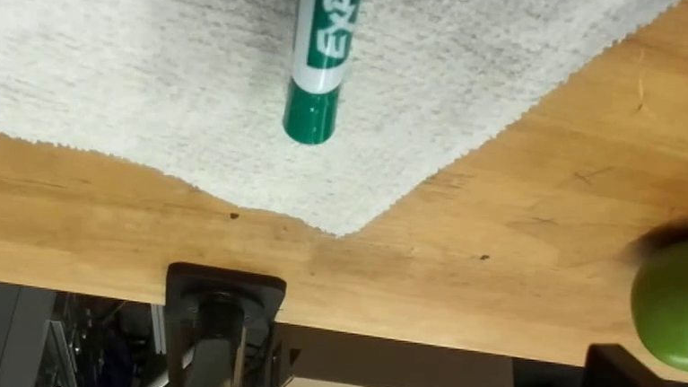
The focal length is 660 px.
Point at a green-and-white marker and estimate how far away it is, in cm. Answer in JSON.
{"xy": [318, 42], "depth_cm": 18.3}
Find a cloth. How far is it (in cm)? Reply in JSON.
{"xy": [103, 48], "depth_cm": 21.4}
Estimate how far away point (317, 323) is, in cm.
48.9
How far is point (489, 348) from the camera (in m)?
0.501
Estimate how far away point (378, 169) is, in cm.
26.2
